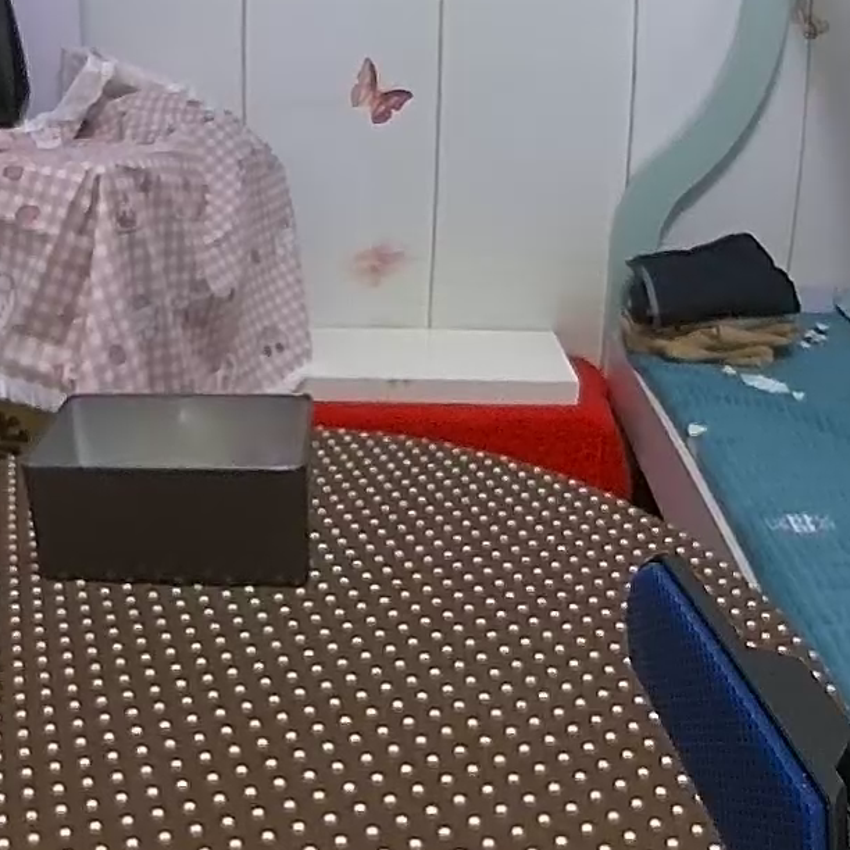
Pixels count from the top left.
the pink checked cloth at x=109, y=245 is the destination; in depth from the camera, the dark grey box at x=140, y=489 goes farther
the way the dark grey box at x=140, y=489 has to move sideways to be horizontally centred in the shot: right.
In this shot, the vertical image direction of the dark grey box at x=140, y=489 with respect to the pink checked cloth at x=109, y=245 is down.
For it to be horizontally centred in the picture, the pink checked cloth at x=109, y=245 would have to travel to the right.
